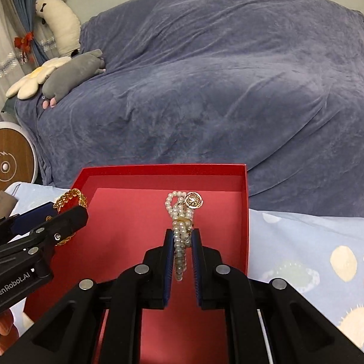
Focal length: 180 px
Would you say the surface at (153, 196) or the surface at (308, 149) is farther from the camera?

The surface at (308, 149)

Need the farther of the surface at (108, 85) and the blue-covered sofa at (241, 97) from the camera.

The surface at (108, 85)

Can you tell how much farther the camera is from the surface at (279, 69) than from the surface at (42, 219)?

34.4 centimeters

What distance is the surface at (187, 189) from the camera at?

25.0 centimeters

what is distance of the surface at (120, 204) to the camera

26.1 centimeters

